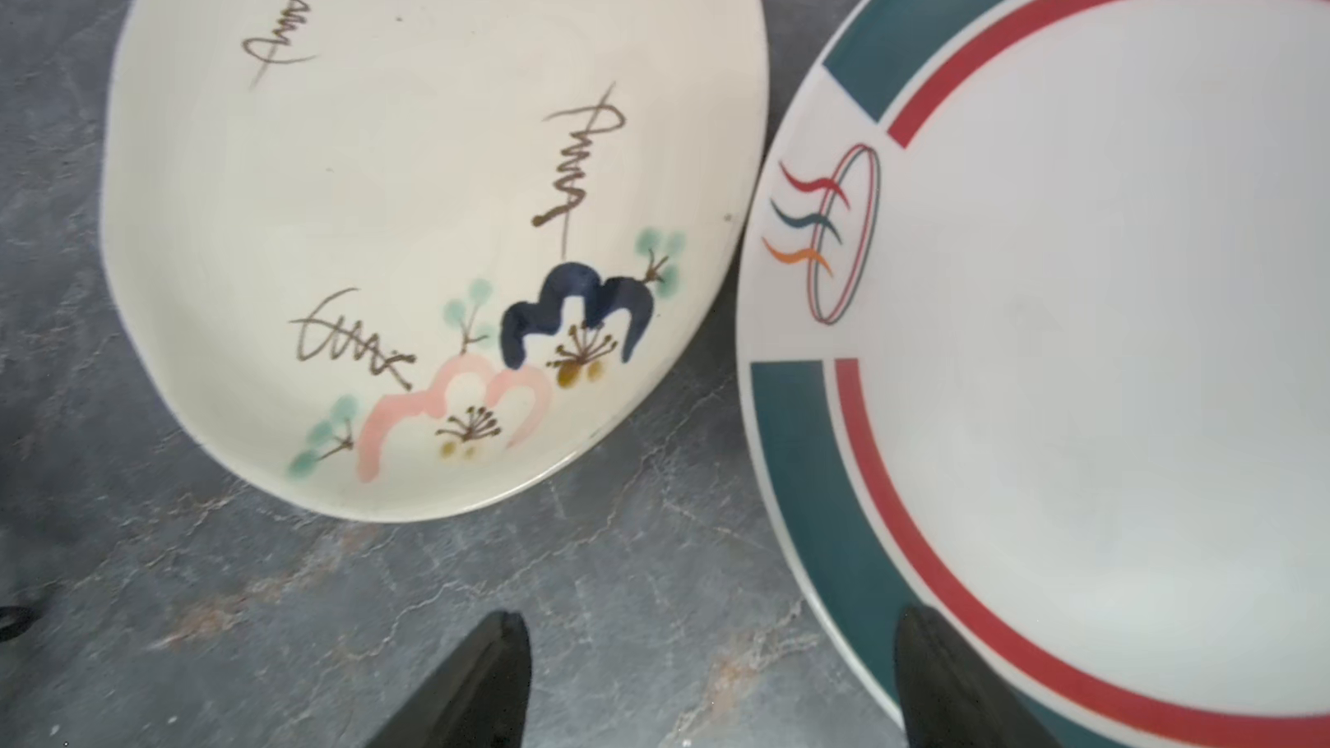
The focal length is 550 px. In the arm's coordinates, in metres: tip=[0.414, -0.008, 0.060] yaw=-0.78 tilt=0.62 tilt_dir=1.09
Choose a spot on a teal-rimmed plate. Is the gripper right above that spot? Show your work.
Teal-rimmed plate: pixel (1176, 343)
Where the gripper would land: (743, 553)
Error right in the image ~ 0.100 m
Error up in the image ~ 0.048 m
Image right, in the arm's axes = (cos(yaw), sin(yaw)) = (cos(-0.78), sin(-0.78)) = (0.711, -0.703)
Image up, in the arm's axes = (-sin(yaw), cos(yaw)) = (0.703, 0.711)
Move = error right * image right + error up * image up = 0.100 * (0.711, -0.703) + 0.048 * (0.703, 0.711) = (0.105, -0.036) m
Goal = tip + move = (0.414, -0.008) + (0.105, -0.036) = (0.519, -0.044) m
Distance to move = sqrt(0.105**2 + (-0.036)**2) = 0.111 m
Lined up (within 0.02 m)? 0.111 >= 0.02, so no
